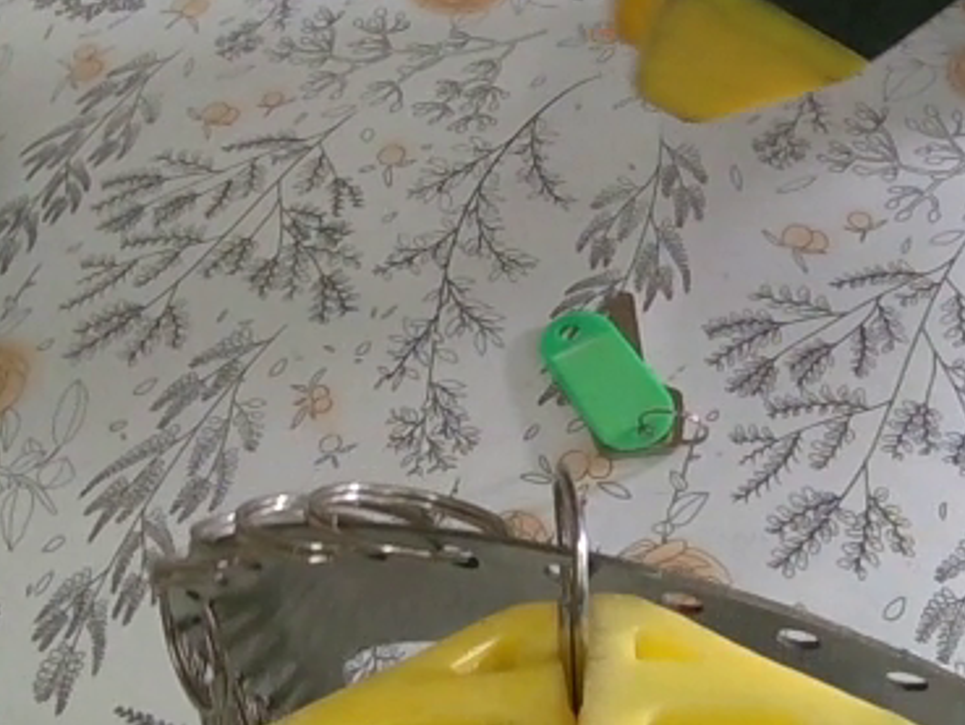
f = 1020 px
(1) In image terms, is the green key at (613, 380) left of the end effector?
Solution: no
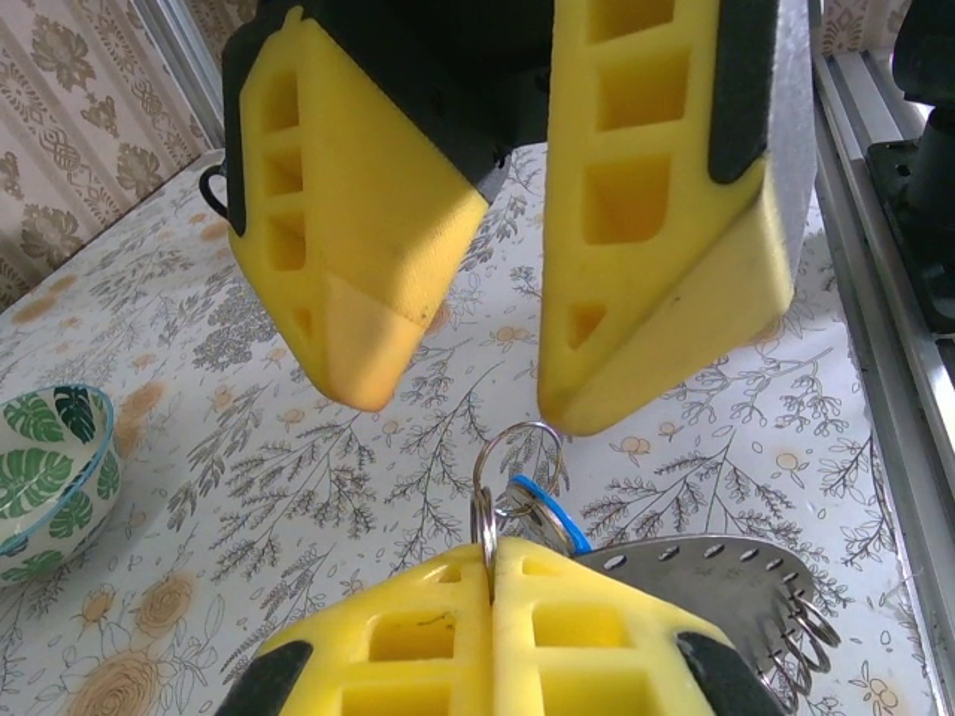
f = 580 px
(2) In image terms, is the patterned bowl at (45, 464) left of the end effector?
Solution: yes
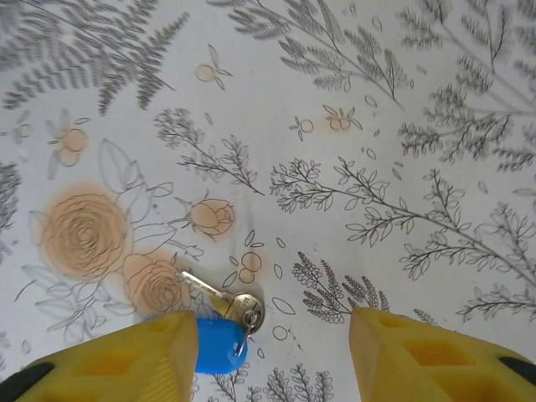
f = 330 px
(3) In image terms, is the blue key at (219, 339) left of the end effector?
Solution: yes
